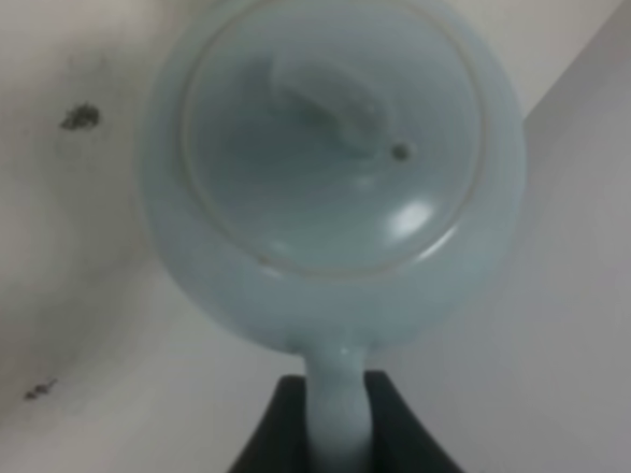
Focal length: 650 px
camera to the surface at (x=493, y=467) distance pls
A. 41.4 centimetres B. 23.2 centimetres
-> A.
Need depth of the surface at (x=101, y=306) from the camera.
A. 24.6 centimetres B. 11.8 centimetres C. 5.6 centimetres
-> A.
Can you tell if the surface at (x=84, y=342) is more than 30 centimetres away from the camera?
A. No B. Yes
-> A.
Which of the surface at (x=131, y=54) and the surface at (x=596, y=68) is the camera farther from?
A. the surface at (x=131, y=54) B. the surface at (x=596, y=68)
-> B.
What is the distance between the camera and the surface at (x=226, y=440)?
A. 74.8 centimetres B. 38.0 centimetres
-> B.
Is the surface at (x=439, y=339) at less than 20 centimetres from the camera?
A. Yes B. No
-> B.
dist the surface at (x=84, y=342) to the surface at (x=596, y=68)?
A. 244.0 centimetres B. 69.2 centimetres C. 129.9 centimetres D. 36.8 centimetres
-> D.
